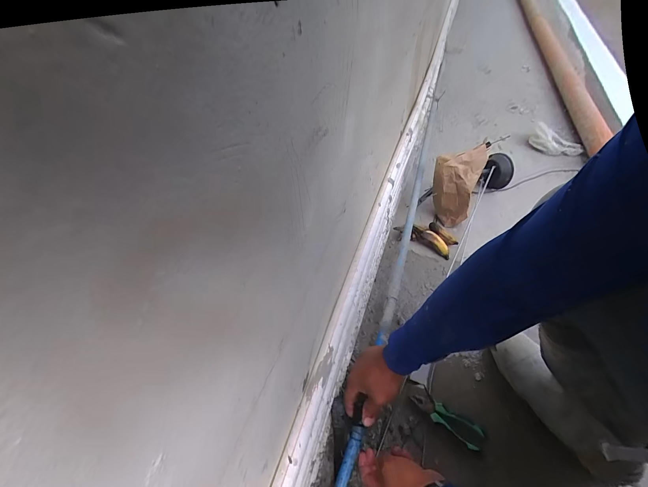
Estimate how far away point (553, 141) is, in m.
1.185
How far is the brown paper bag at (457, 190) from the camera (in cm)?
88.8
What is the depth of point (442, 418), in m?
0.593
